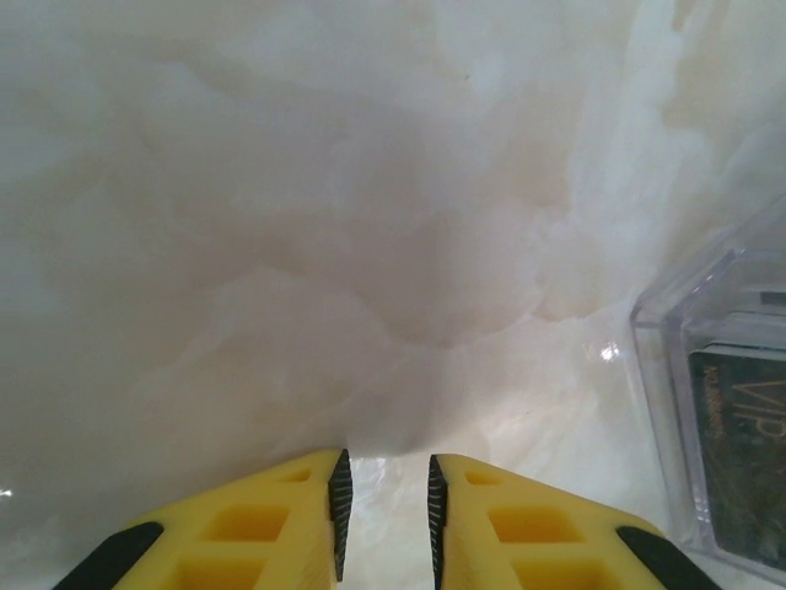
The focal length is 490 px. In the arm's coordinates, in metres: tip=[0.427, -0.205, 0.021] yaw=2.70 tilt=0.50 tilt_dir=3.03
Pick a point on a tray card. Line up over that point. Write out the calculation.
Tray card: at (737, 444)
Where the gripper would land: (380, 464)
Error right in the picture ≈ 0.090 m
Error up in the picture ≈ -0.010 m (measured in the arm's xy plane; from this camera angle, the point appears above the landing spot)
Picture right, in the arm's axes = (cos(yaw), sin(yaw)) = (cos(2.70), sin(2.70)) = (-0.904, 0.427)
Picture up, in the arm's axes = (-sin(yaw), cos(yaw)) = (-0.427, -0.904)
Move = error right × picture right + error up × picture up = 0.090 × (-0.904, 0.427) + (-0.010) × (-0.427, -0.904) = (-0.077, 0.047) m
Target = tip + move = (0.427, -0.205) + (-0.077, 0.047) = (0.350, -0.158) m
Length of the move = √((-0.077)² + 0.047²) = 0.090 m
Lined up before moving (within 0.02 m)? 0.090 ≥ 0.02, so no
